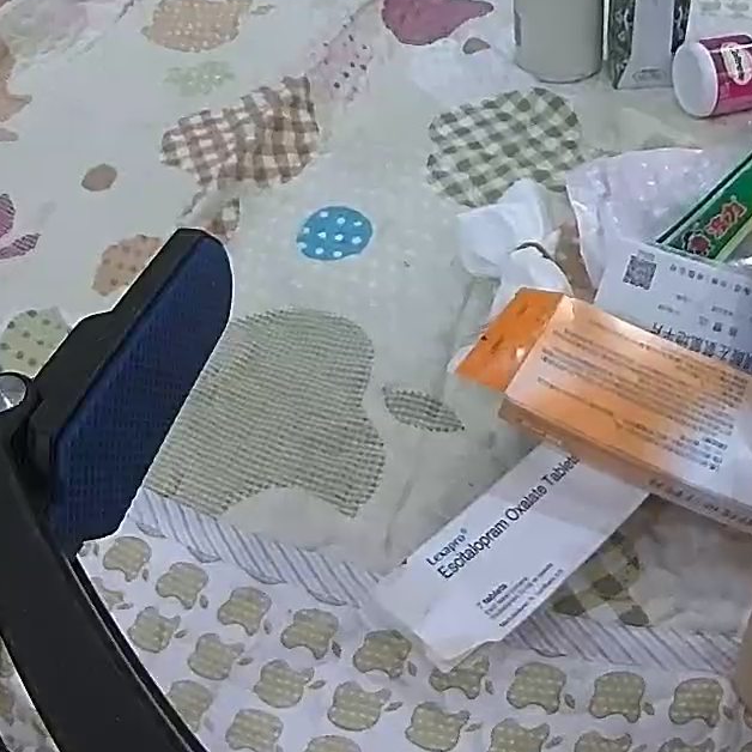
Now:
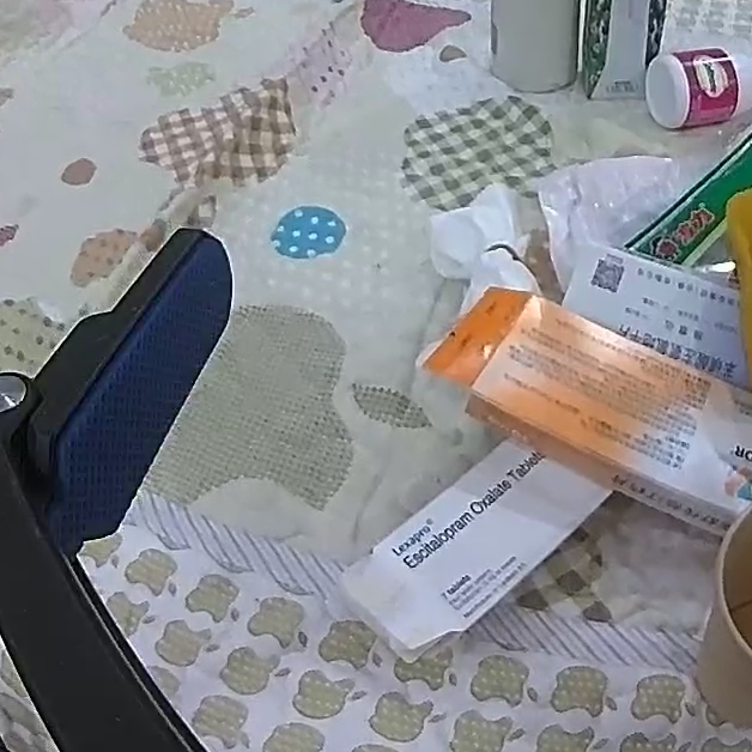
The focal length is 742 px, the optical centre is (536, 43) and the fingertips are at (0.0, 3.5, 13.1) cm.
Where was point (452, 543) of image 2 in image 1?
[488, 551]
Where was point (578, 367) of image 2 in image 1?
[612, 367]
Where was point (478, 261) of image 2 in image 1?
[507, 260]
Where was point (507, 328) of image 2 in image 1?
[539, 330]
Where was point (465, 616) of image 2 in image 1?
[501, 624]
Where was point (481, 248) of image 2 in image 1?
[511, 246]
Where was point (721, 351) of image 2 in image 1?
out of view
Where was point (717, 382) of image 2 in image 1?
out of view
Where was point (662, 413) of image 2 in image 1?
[698, 413]
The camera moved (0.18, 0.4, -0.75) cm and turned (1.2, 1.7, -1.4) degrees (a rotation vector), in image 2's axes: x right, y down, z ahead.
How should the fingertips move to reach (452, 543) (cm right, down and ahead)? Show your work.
Match in image 1: (488, 551)
Lens distortion: too large to triangulate
Estimated depth ~ 20.4 cm
Right of the camera ~ -2.8 cm
Down from the camera ~ 16.6 cm
From the fingertips = (right, down, depth) - fingertips = (-2.8, 16.6, 20.4) - (0.0, 3.5, 13.1) = (-2.8, 13.1, 7.3) cm
Is that point where the fingertips would close? no
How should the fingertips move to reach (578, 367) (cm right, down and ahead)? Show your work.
Match in image 1: (612, 367)
Lens distortion: too large to triangulate
Estimated depth ~ 25.3 cm
Right of the camera ~ 1.6 cm
Down from the camera ~ 11.9 cm
From the fingertips = (right, down, depth) - fingertips = (1.6, 11.9, 25.3) - (0.0, 3.5, 13.1) = (1.6, 8.4, 12.2) cm
Is that point where the fingertips would close? no
